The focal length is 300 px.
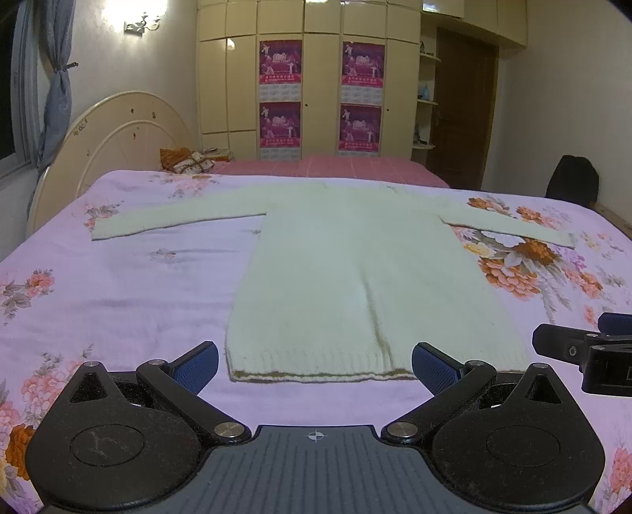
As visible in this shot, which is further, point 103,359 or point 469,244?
point 469,244

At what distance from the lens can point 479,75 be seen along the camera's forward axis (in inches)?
101.04

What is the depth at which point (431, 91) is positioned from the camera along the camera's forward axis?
271.6 centimetres

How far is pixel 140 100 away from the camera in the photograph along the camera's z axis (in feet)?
4.555

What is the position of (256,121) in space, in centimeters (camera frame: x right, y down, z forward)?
(-58.6, -147.4, 253.0)

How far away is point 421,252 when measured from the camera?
1.606ft

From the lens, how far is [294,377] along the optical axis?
0.279 m

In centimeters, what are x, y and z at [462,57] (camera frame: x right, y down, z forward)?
(167.7, -254.4, 246.2)

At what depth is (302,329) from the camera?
0.334m

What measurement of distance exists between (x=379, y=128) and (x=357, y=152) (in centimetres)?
33.0

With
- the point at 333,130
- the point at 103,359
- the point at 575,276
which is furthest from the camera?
the point at 333,130

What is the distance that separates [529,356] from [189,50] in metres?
3.035

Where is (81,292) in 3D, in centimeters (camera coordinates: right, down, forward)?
(-36.8, 2.5, 35.6)

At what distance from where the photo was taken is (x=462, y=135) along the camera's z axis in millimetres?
3028

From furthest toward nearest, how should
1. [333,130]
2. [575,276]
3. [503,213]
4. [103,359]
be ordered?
[333,130], [503,213], [575,276], [103,359]

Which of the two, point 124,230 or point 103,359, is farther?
point 124,230

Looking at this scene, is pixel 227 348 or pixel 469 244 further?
pixel 469 244

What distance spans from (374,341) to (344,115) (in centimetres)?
272.6

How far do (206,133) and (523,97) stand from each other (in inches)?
137.57

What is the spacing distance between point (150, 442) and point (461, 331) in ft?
1.166

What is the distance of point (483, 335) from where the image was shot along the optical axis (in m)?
0.328

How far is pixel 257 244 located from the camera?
489 millimetres

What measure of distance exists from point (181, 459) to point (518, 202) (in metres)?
1.024
